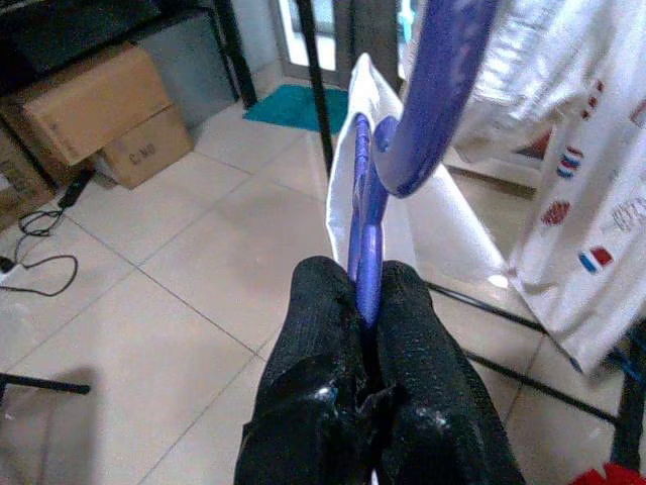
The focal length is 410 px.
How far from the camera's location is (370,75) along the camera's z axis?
16.3cm

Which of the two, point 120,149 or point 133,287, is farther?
point 120,149

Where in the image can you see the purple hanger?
(378, 191)

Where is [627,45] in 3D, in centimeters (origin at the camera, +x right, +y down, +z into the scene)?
(33.4, -21.1, 44.5)

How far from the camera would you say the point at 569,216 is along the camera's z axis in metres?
0.616

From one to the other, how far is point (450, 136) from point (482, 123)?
0.431m

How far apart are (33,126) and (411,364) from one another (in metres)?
1.584

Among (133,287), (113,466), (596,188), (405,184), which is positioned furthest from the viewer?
(133,287)

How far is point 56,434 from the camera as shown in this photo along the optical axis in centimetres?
91.8

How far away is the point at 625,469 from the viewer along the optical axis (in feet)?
2.244

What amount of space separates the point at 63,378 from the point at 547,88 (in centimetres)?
118.1

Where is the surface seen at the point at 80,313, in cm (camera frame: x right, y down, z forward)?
(-69.1, 21.6, 114.0)

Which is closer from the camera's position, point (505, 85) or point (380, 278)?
point (380, 278)

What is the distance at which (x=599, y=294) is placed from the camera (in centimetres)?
60.8

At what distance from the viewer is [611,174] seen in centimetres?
51.7

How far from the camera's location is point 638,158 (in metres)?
0.475

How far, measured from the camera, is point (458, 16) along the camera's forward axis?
0.059m

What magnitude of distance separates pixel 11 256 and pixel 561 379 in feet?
5.419
